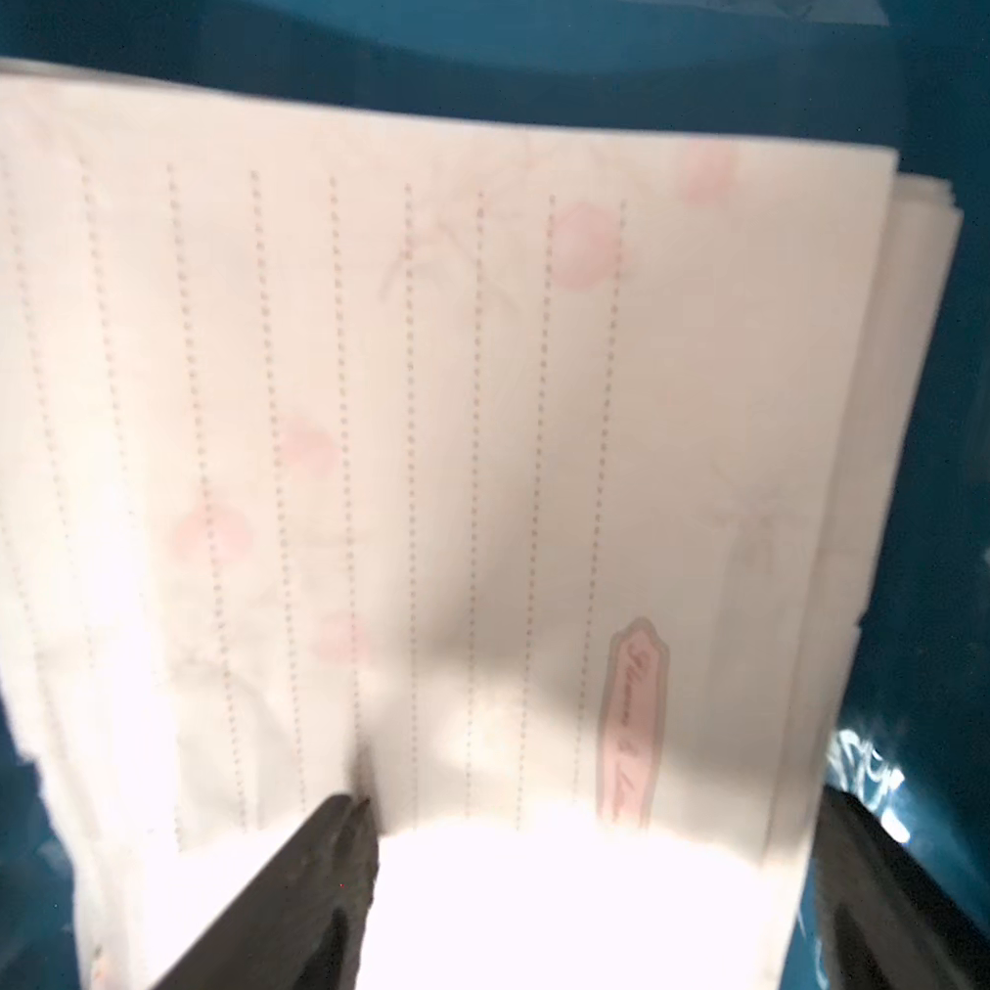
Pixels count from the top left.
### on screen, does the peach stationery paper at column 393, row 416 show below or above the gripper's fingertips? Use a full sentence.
The peach stationery paper at column 393, row 416 appears above the gripper's fingertips in the frame.

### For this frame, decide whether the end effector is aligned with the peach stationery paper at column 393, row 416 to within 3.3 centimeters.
no

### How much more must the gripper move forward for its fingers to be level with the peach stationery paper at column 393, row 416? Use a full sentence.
The fingertips would draw level with the peach stationery paper at column 393, row 416 after a forward move of 8 millimeters.

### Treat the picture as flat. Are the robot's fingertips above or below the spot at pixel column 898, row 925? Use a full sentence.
The robot's fingertips appear above the spot at pixel column 898, row 925 in the picture.

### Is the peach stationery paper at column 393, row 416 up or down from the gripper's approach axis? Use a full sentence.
To aim directly at the peach stationery paper at column 393, row 416, the end effector must shift, in its own frame, up.

